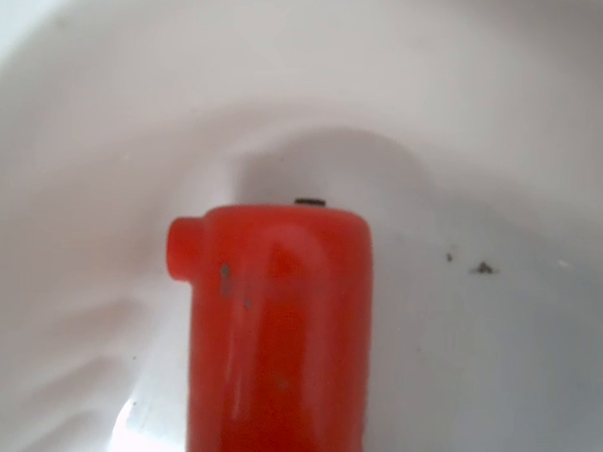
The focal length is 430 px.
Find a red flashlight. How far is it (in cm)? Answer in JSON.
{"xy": [276, 377], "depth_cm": 7.2}
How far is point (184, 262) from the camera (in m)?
0.079
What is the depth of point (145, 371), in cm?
11.4
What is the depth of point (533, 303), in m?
0.101
